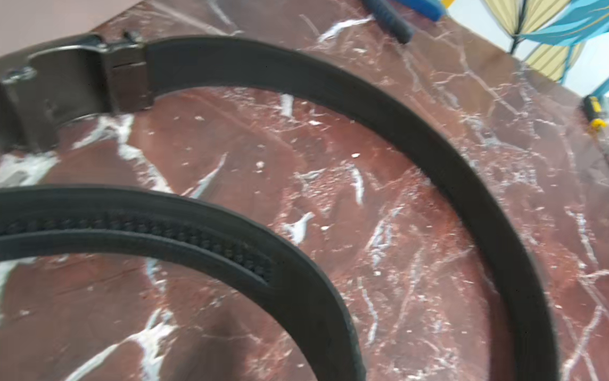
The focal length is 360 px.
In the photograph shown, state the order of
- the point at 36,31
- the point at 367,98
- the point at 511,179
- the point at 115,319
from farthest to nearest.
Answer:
the point at 511,179
the point at 367,98
the point at 36,31
the point at 115,319

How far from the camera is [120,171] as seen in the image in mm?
216

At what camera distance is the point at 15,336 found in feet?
0.51

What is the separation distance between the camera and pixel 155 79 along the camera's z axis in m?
0.25

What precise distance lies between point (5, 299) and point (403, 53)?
39.0 centimetres

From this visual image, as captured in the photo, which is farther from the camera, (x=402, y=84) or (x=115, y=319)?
(x=402, y=84)

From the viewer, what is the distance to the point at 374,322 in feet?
0.63

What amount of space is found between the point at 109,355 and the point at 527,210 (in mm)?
312

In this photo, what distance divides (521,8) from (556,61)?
0.318 ft

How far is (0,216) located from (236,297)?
10.1cm

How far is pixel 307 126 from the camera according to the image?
28.4cm

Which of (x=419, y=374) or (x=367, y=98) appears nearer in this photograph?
(x=419, y=374)

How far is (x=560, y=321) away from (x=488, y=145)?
174 mm

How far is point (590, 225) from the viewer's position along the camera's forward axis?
0.989 feet

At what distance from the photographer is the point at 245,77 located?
0.959 ft

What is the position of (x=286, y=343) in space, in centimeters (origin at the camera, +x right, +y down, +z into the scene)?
(-0.8, 7.1, 17.3)

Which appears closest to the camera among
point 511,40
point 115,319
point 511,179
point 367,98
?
point 115,319

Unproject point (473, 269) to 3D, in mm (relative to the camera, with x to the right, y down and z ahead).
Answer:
(119, 52, 232)

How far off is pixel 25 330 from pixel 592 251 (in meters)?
0.38

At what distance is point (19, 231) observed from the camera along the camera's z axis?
6.89 inches

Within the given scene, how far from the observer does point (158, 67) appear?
25.1cm

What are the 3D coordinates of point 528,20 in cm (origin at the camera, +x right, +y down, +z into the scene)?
(34.4, -24.2, 52.7)

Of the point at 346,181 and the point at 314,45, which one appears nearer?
the point at 346,181
